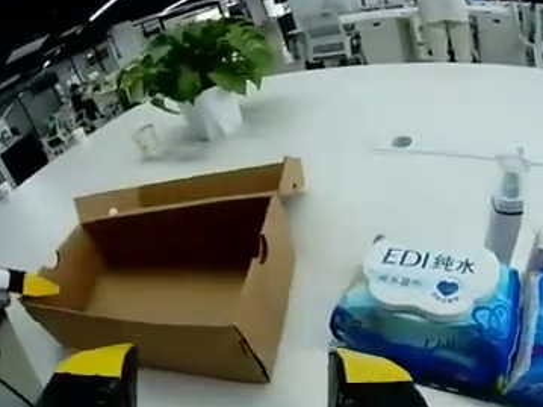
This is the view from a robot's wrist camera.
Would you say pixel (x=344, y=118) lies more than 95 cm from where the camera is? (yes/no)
no
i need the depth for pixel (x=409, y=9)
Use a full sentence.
The distance between the lens and pixel (x=409, y=9) is 262.9 cm.
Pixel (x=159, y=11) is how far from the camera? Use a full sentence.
The distance from the camera to pixel (x=159, y=11) is 483.9 cm.
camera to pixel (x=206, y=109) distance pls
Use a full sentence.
The distance from the camera to pixel (x=206, y=109) comes out to 72.0 cm.
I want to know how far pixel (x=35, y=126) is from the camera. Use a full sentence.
The depth of pixel (x=35, y=126) is 432.9 cm.
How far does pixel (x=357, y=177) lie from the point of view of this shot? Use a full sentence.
The distance from the camera to pixel (x=357, y=177) comes out to 46.1 cm.
